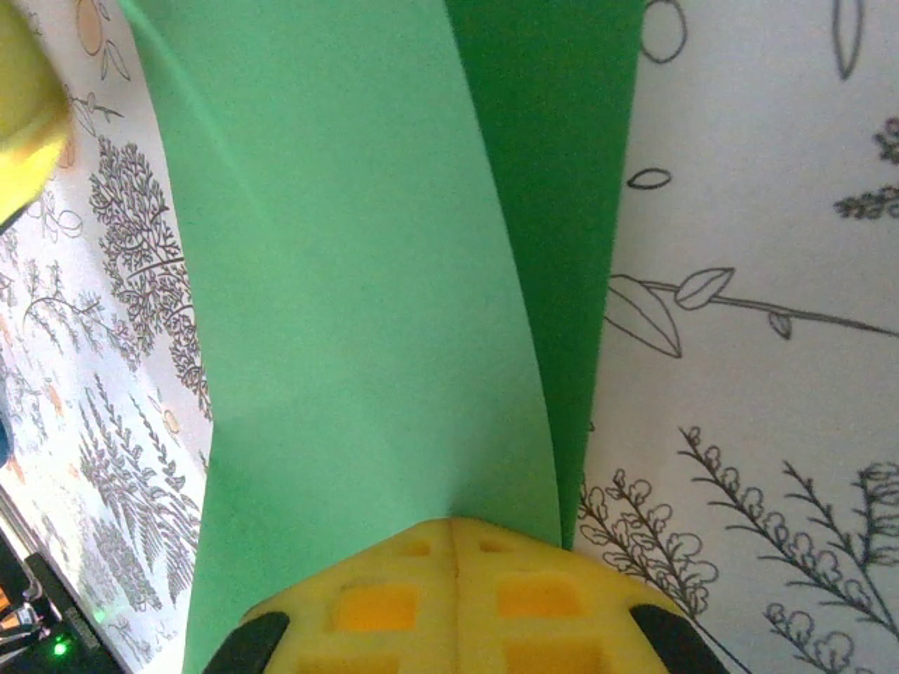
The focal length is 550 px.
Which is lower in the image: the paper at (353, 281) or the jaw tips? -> the jaw tips
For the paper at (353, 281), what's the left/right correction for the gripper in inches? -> 0.7 in left
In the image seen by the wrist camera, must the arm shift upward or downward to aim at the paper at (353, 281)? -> up
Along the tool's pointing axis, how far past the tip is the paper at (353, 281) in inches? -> 0.5 in
